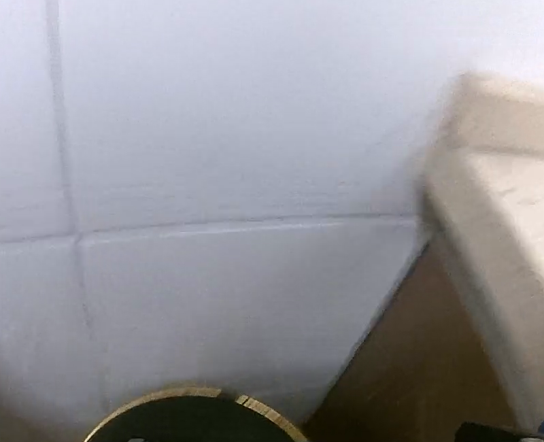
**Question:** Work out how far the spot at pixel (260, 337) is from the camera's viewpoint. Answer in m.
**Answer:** 0.388 m or so.

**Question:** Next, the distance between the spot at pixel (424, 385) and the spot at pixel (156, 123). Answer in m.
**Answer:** My estimate is 0.250 m.

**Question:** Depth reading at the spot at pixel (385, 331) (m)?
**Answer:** About 0.391 m.

